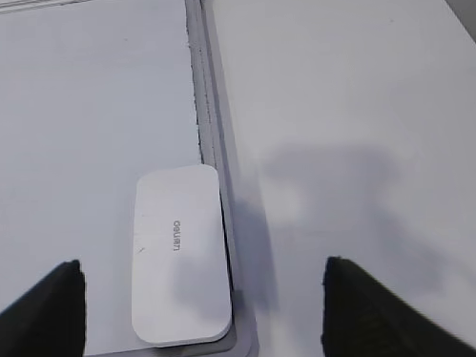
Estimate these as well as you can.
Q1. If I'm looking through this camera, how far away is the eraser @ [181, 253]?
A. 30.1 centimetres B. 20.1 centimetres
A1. A

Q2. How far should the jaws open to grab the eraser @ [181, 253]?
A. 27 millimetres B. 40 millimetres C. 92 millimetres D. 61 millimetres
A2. D

